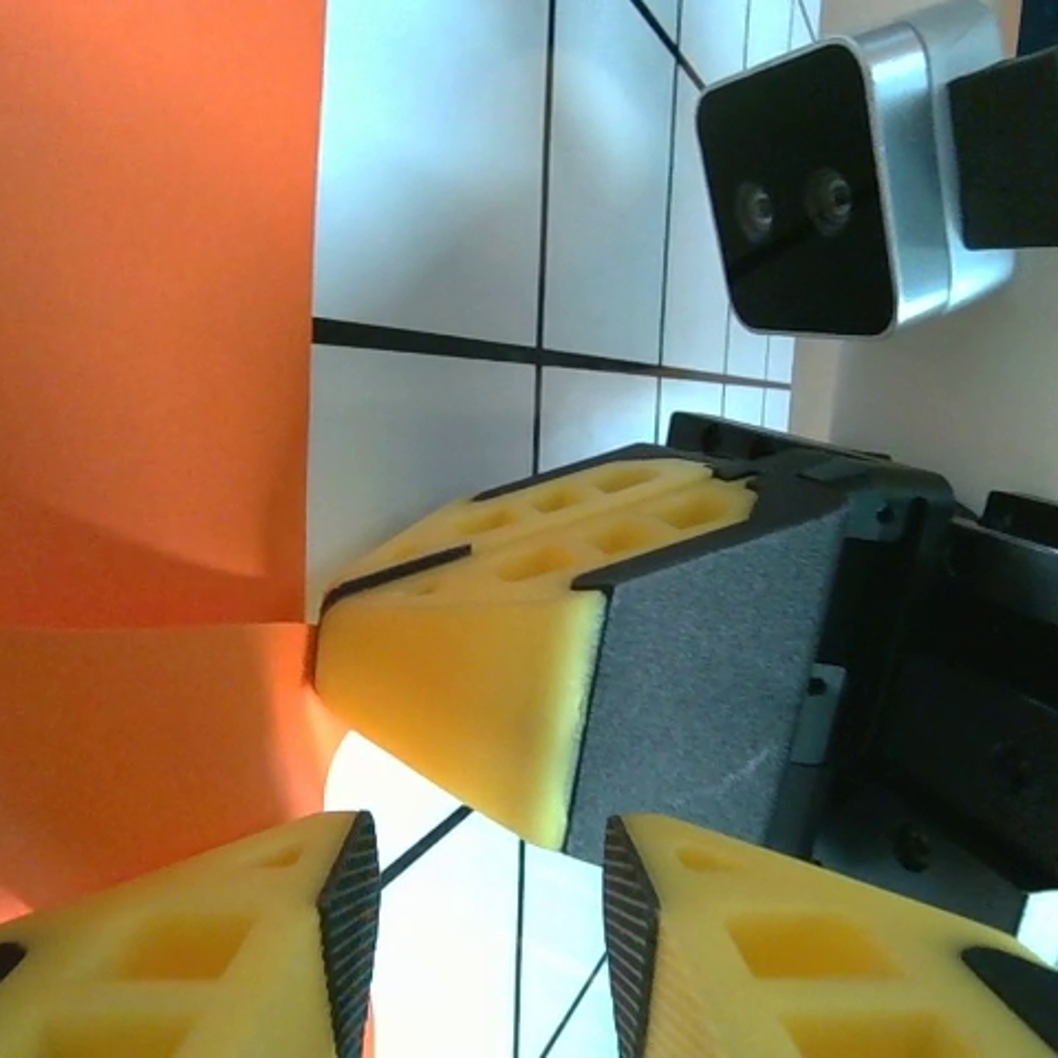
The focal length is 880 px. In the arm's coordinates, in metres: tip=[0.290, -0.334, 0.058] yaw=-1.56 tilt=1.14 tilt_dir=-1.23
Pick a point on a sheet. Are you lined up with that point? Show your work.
Sheet: pixel (42, 331)
Where the gripper would land if lowered straight down: (183, 773)
Error right in the picture ≈ -0.014 m
Error up in the picture ≈ 0.056 m
Picture right, in the arm's axes = (cos(yaw), sin(yaw)) = (cos(-1.56), sin(-1.56)) = (0.011, -1.000)
Picture up, in the arm's axes = (-sin(yaw), cos(yaw)) = (1.000, 0.011)
Move = error right * picture right + error up * picture up = -0.014 * (0.011, -1.000) + 0.056 * (1.000, 0.011) = (0.056, 0.015) m
New position = tip + move = (0.290, -0.334) + (0.056, 0.015) = (0.346, -0.319) m
Distance to move = sqrt(0.056^2 + 0.015^2) = 0.058 m
Lined up (within 0.02 m)? 0.058 >= 0.02, so no
